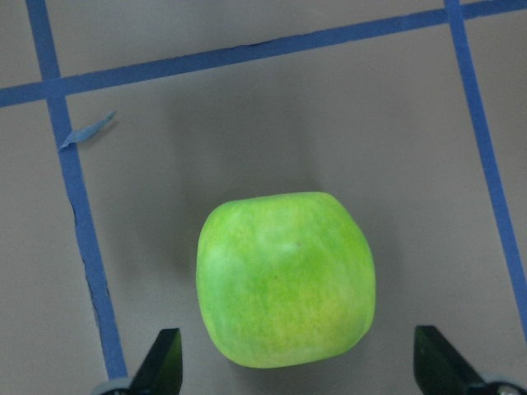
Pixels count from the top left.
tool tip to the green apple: 2.4 centimeters
